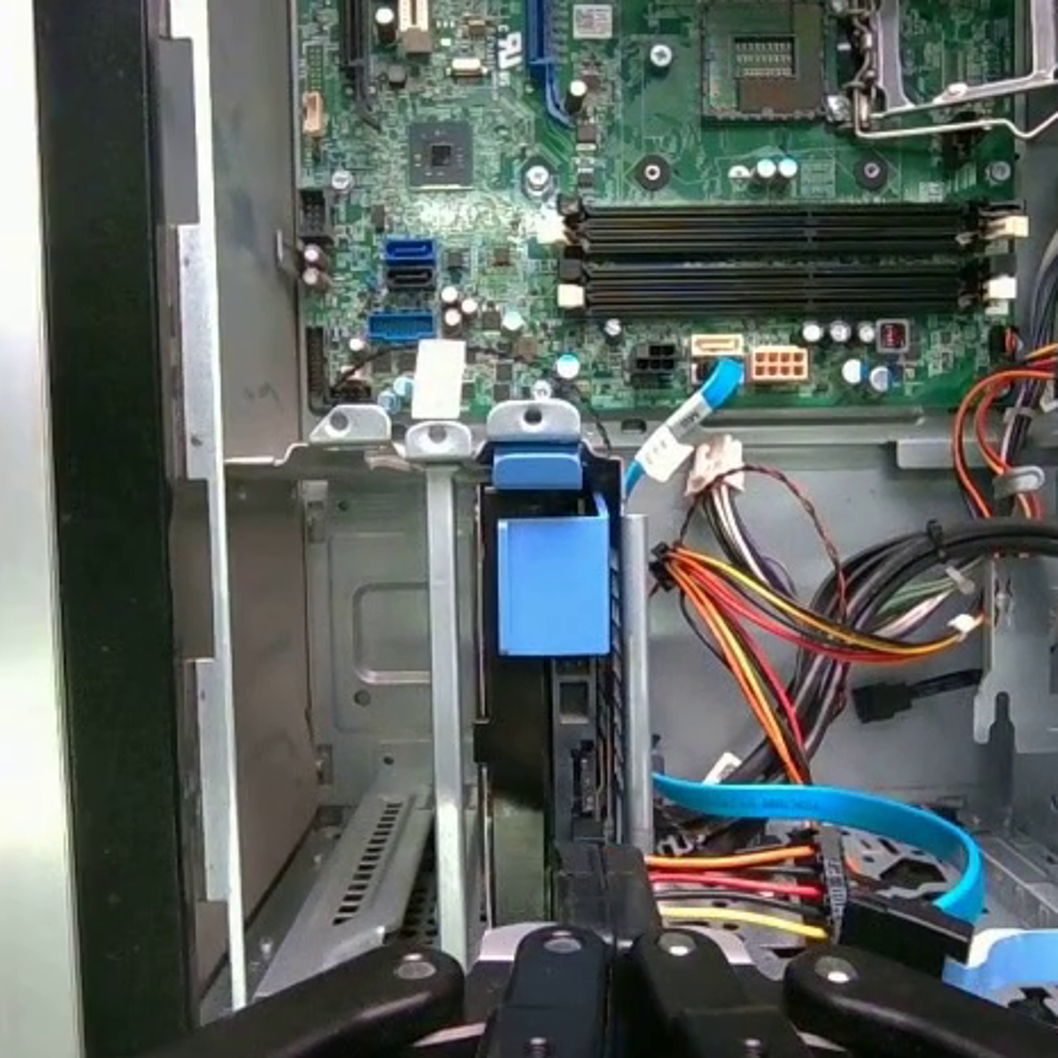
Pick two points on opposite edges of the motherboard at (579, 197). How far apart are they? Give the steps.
Real span: about 24.4 cm
Endpoints: (299, 197), (1011, 197)
Span in pixels = 1011 - 299 = 712 px
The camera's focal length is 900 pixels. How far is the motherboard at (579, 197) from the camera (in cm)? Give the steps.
Distance = focal length * real span / span in pixels = 900 * 24.4 / 712 = 30.8 cm
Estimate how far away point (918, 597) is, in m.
0.307
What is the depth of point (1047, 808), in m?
0.300
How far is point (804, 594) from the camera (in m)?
0.326
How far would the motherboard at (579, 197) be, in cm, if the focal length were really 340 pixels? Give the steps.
Distance = focal length * real span / span in pixels = 340 * 24.4 / 712 = 11.7 cm
